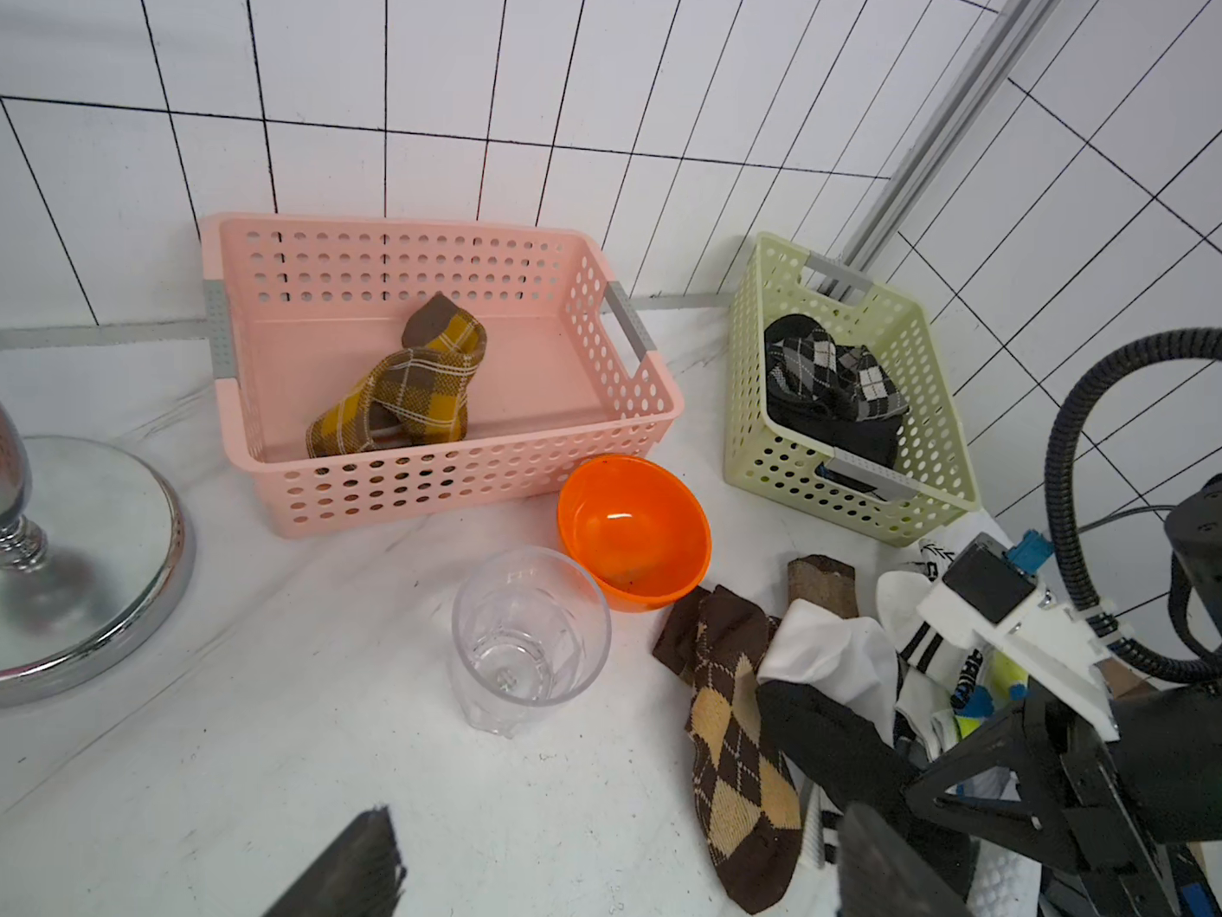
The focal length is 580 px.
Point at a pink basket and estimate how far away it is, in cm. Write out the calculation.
Pixel: (316, 288)
Opposite edges: (425, 222), (464, 507)
Span in the image = sqrt((464 - 425)**2 + (507 - 222)**2) = 288 px
Physical span ~ 22.3 cm
Distance from the camera = focal length * physical span / span in the image = 580 * 22.3 / 288 = 44.9 cm
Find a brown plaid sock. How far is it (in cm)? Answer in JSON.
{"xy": [749, 815], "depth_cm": 35.8}
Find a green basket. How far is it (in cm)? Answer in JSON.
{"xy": [916, 497], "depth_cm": 48.5}
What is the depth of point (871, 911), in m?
0.080
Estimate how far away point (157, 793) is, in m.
0.283
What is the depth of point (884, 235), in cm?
73.5
